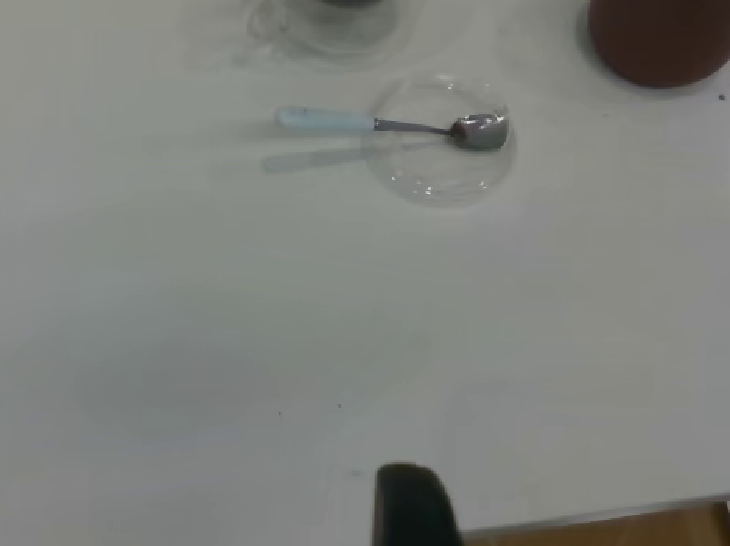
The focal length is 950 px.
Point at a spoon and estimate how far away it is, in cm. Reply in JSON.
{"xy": [481, 131], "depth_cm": 55.3}
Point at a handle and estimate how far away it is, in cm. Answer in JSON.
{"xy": [305, 119], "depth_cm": 55.4}
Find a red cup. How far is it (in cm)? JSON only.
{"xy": [665, 5], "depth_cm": 52.9}
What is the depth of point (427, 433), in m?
0.482
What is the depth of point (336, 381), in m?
0.492
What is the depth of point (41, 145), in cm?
54.6
